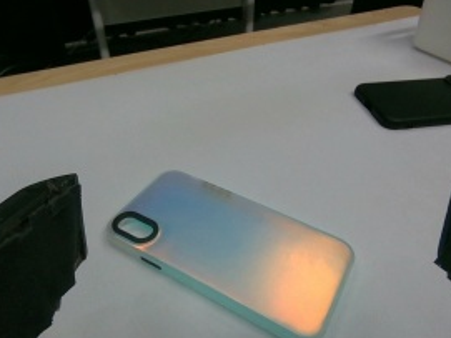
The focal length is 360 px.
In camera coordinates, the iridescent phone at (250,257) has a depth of 220 mm.
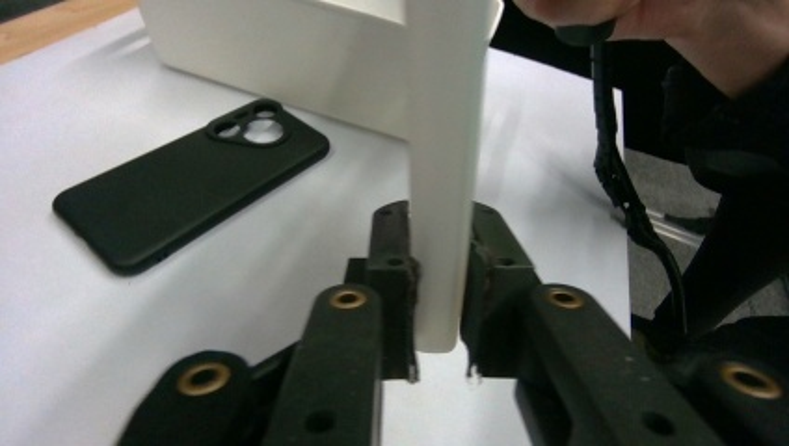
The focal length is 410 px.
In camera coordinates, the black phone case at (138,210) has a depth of 236 mm.
